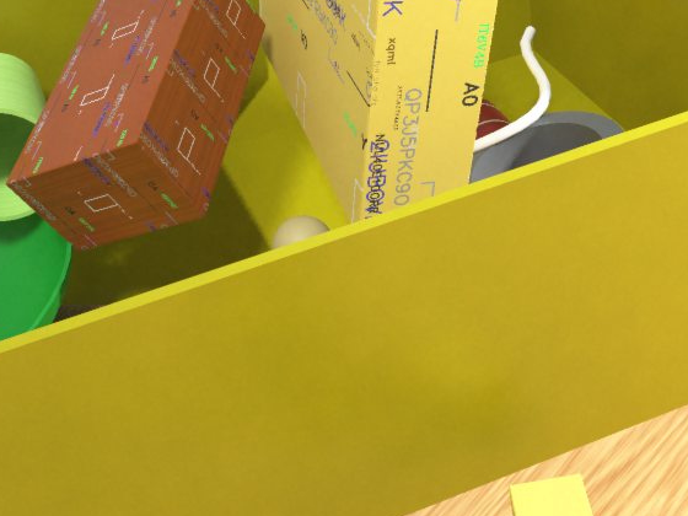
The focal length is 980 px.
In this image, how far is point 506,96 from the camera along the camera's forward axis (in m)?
0.763

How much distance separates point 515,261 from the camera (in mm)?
407

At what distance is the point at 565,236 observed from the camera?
1.336 ft

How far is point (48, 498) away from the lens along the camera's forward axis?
405 mm

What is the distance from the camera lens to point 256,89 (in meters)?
0.763

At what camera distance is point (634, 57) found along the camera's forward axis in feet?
2.110

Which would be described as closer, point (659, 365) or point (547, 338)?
point (547, 338)

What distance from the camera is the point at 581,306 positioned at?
433 millimetres

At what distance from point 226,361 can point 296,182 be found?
344mm

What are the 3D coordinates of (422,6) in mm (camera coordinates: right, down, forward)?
(35, -114, 442)

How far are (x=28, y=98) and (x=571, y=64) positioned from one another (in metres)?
0.399

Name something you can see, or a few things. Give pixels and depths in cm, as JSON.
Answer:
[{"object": "box", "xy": [143, 107], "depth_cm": 51.7}]

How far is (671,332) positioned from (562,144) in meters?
0.155

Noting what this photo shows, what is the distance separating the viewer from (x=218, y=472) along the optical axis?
1.393ft

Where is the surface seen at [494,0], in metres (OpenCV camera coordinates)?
(0.070, -0.120, 0.451)

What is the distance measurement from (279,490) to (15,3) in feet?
1.358
